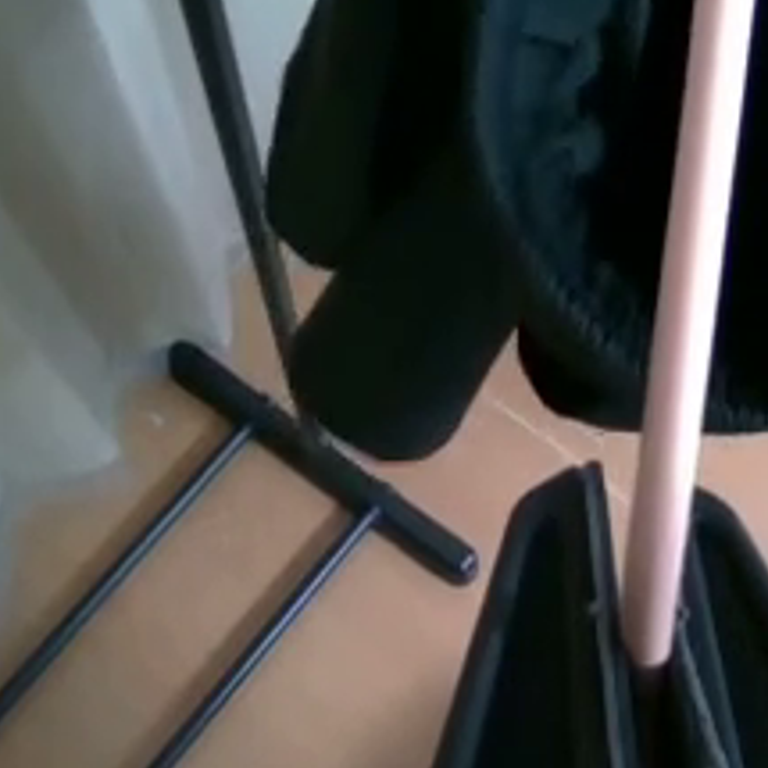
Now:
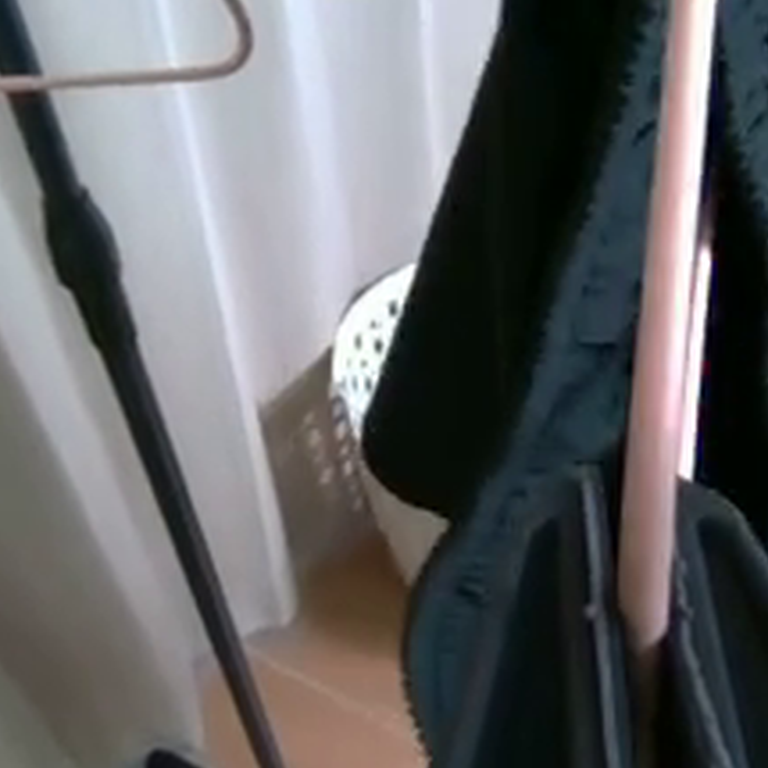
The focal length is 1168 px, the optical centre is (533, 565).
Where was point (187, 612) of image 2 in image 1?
[222, 197]
